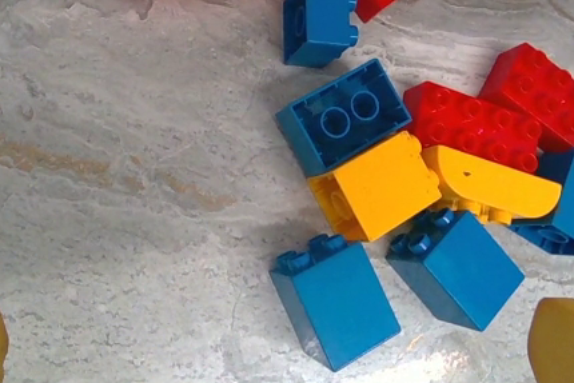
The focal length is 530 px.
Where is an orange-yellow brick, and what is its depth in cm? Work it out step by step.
Position in the image: (386, 186)
Opposite edges: (327, 217), (425, 167)
Size in pixels = √((425 - 327)² + (217 - 167)²) = 110 px
Actual size ≈ 4.7 cm
Depth = focal length · actual size / size in pixels = 530 · 4.7 / 110 = 22.6 cm
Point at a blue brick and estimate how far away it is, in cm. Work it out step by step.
Position in the image: (350, 114)
Opposite edges: (291, 146), (396, 89)
Size in pixels = √((396 - 291)² + (146 - 89)²) = 119 px
Actual size ≈ 5.1 cm
Depth = focal length · actual size / size in pixels = 530 · 5.1 / 119 = 22.7 cm
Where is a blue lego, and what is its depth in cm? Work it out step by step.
Position in the image: (329, 290)
Opposite edges: (309, 247), (360, 356)
Size in pixels = √((360 - 309)² + (356 - 247)²) = 120 px
Actual size ≈ 4.4 cm
Depth = focal length · actual size / size in pixels = 530 · 4.4 / 120 = 19.4 cm
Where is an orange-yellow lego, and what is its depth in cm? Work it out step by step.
Position in the image: (495, 192)
Opposite edges: (477, 217), (494, 163)
Size in pixels = √((494 - 477)² + (217 - 163)²) = 57 px
Actual size ≈ 2.4 cm
Depth = focal length · actual size / size in pixels = 530 · 2.4 / 57 = 22.3 cm
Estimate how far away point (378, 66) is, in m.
0.23
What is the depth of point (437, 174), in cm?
21.9
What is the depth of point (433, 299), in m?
0.23
